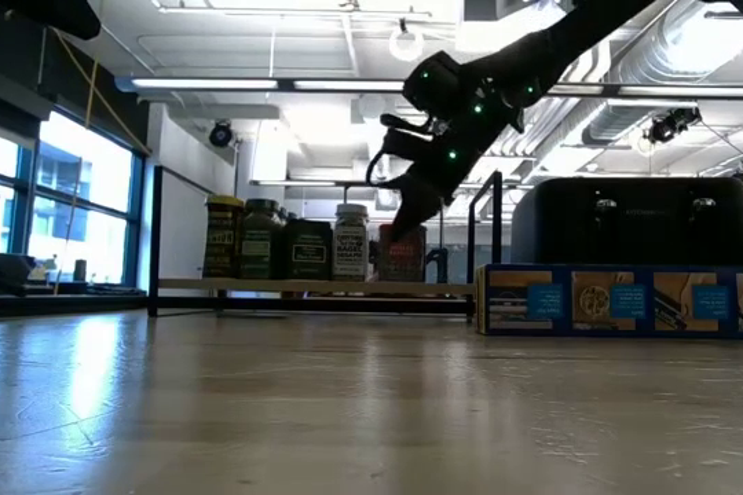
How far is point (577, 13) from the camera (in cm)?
49.1
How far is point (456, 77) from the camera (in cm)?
54.0
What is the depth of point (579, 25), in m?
0.489
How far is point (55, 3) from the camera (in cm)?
25.2
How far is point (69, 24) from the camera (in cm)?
26.3
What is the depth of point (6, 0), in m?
0.254
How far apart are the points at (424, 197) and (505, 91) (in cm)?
16.0
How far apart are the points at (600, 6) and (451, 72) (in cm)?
17.2
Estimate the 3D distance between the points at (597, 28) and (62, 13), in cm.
47.8
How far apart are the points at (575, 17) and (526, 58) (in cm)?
7.1
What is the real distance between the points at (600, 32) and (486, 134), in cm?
16.3
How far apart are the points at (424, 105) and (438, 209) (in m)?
0.160
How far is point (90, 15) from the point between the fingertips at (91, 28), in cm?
0.7
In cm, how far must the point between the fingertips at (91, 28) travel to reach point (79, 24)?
0.9
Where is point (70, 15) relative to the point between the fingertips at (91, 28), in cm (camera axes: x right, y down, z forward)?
-0.4, -0.1, -1.2
